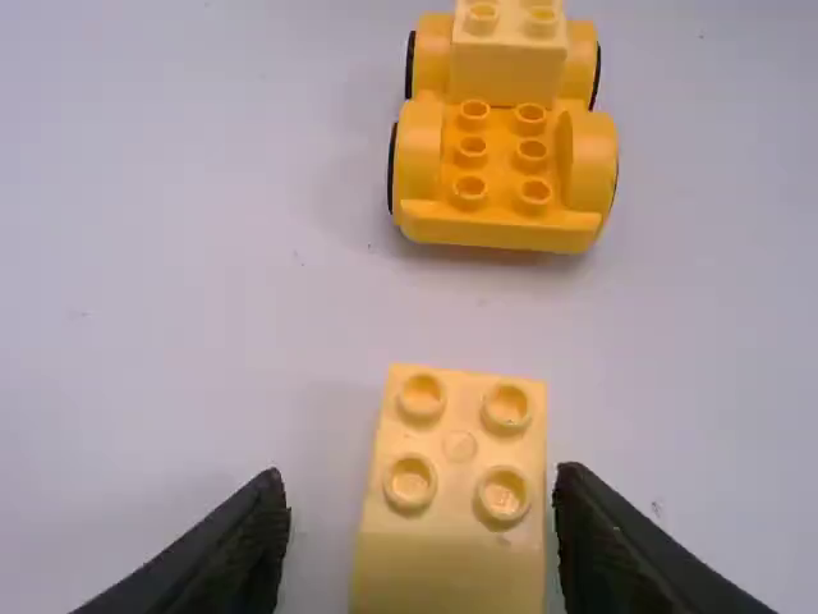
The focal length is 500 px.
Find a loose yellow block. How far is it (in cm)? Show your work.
Position in the image: (460, 467)
Edge pixels: (366, 489), (546, 489)
Size in the image = 546 - 366 = 180 px
True size ≈ 3.1 cm
Distance from the camera = focal length * true size / size in the image = 500 * 3.1 / 180 = 8.6 cm
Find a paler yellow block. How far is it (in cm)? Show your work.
Position in the image: (510, 62)
Edge pixels: (450, 53), (569, 53)
Size in the image = 569 - 450 = 119 px
True size ≈ 3.3 cm
Distance from the camera = focal length * true size / size in the image = 500 * 3.3 / 119 = 13.9 cm
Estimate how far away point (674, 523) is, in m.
0.106
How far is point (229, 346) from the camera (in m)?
0.128
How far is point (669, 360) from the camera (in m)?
0.127
